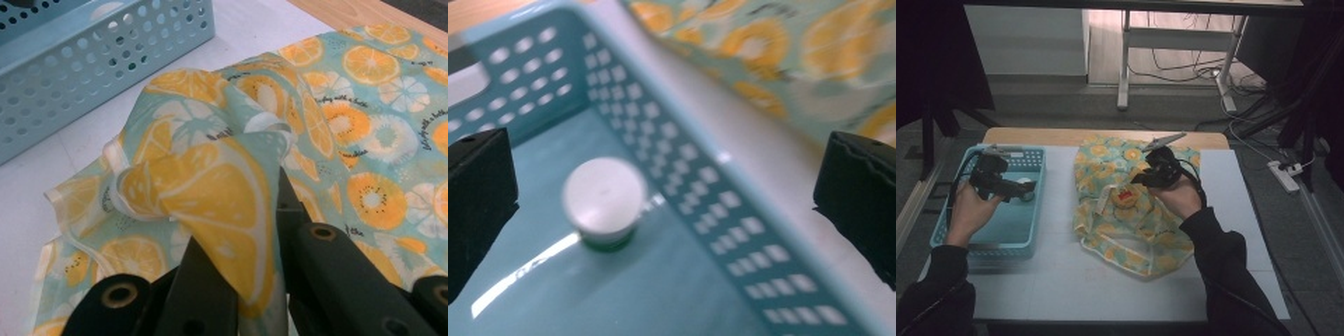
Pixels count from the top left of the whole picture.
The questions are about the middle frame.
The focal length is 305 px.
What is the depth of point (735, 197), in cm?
13.7
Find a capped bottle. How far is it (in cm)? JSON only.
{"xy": [604, 203], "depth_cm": 15.0}
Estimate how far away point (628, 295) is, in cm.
18.3
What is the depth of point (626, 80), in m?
0.165
